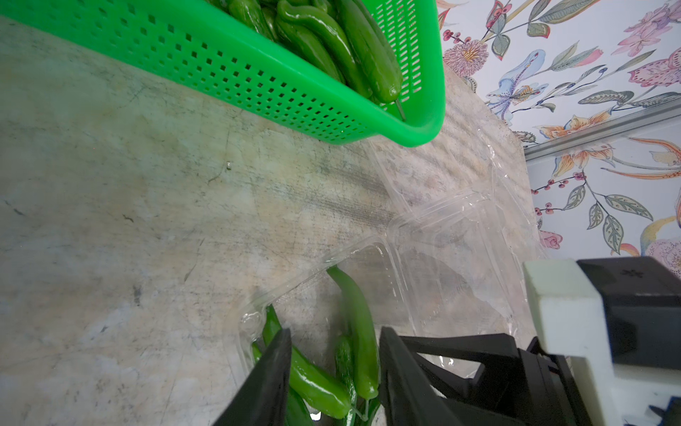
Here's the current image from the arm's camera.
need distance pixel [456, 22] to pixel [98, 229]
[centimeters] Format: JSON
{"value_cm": 53.2}

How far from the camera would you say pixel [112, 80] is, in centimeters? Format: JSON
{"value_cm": 15.1}

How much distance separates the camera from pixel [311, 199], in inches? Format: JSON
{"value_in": 8.9}

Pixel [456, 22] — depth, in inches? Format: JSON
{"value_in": 16.0}

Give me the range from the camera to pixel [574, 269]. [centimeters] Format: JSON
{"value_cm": 9.6}

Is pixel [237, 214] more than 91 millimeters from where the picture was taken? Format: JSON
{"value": true}

